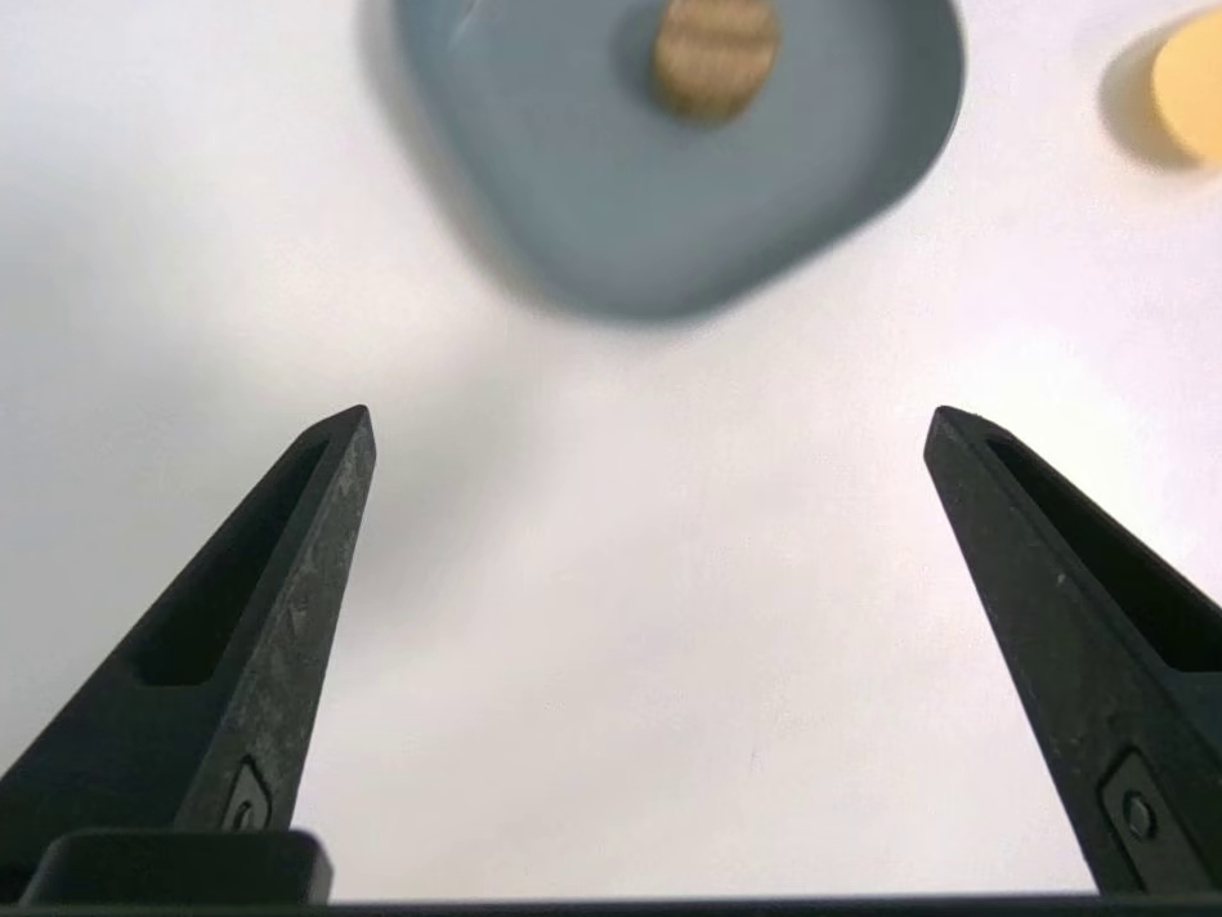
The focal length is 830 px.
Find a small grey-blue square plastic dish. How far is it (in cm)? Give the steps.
Pixel: (652, 210)
Opposite edges: (457, 153), (938, 153)
Size in the image = 938 - 457 = 481 px
True size: about 14.0 cm
Depth = focal length * true size / size in the image = 830 * 14.0 / 481 = 24.2 cm
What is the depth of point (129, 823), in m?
0.06
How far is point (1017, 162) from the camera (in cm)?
24.3
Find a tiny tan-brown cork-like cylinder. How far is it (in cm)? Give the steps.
Pixel: (715, 65)
Opposite edges: (653, 56), (775, 56)
Size in the image = 775 - 653 = 122 px
True size: about 3.3 cm
Depth = focal length * true size / size in the image = 830 * 3.3 / 122 = 22.5 cm
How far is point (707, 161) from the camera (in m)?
0.24
